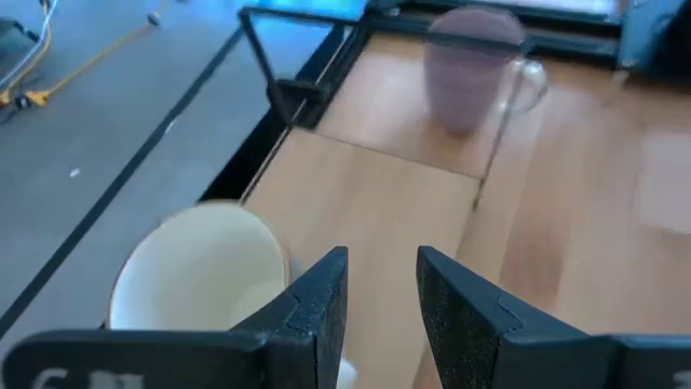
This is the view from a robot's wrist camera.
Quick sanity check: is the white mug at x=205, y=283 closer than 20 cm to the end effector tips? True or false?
True.
